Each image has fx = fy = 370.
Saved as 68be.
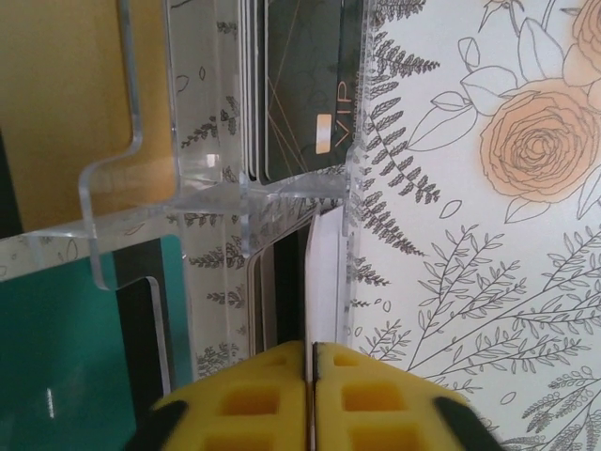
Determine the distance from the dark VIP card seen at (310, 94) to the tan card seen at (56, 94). approximately 5.4 centimeters
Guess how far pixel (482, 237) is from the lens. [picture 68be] approximately 13.7 centimeters
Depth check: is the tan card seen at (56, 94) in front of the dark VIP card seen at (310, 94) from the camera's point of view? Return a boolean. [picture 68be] true
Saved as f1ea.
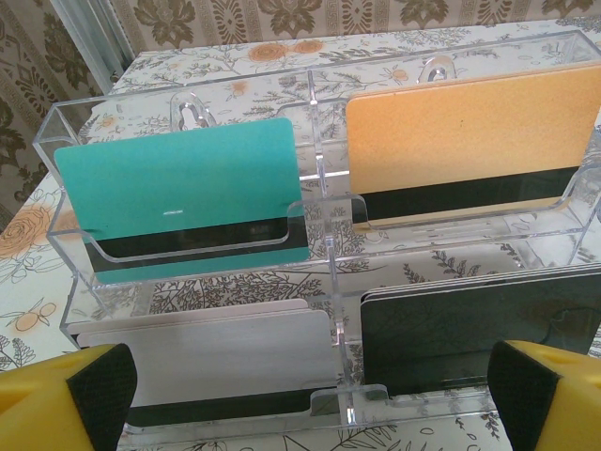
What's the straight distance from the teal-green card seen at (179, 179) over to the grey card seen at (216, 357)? approximately 6.5 centimeters
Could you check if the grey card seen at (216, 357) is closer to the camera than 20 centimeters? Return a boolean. true
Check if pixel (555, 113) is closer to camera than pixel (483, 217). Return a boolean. true
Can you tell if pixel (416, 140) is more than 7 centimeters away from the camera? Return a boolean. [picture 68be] true
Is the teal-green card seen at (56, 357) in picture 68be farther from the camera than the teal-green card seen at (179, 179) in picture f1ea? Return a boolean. false
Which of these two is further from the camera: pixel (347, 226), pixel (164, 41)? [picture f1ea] pixel (164, 41)
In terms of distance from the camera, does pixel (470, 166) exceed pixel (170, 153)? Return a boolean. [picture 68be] true
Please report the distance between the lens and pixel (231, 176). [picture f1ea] approximately 12.8 centimeters
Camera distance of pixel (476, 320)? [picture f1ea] approximately 12.6 centimeters
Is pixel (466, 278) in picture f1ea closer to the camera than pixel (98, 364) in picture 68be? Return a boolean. false
